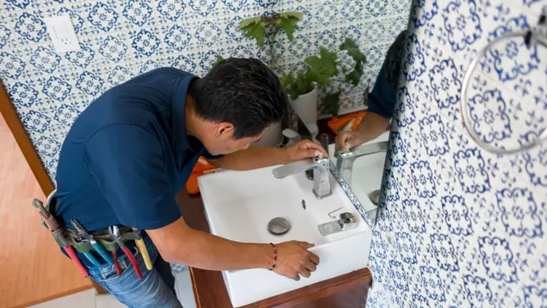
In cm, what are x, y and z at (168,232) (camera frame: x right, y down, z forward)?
(-23, 17, 84)

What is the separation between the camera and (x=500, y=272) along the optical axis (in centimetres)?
63

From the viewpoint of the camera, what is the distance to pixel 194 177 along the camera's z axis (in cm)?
150

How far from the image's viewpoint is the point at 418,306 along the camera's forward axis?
3.04ft

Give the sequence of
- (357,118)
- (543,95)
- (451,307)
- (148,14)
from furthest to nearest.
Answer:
(148,14) → (357,118) → (451,307) → (543,95)

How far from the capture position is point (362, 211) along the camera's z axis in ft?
3.65

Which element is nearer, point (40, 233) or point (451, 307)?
point (451, 307)

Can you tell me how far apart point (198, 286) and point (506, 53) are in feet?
3.34

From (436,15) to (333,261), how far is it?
70cm

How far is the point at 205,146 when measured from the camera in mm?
1008

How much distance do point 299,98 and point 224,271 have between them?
65 centimetres

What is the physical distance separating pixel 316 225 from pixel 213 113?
53 cm

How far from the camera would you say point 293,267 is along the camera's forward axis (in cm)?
98

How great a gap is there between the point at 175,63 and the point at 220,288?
85 cm

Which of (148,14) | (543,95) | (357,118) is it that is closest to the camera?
(543,95)

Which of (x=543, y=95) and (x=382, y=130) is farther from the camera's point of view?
(x=382, y=130)

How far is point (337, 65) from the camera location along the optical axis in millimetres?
1274

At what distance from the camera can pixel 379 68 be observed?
884mm

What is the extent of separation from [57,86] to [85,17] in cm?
29

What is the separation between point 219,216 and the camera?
4.07ft

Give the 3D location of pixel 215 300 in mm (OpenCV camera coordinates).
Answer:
(-170, 432, 1135)

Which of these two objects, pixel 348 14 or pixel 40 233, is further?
pixel 40 233

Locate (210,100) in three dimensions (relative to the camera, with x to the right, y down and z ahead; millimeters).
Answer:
(-145, -123, 879)
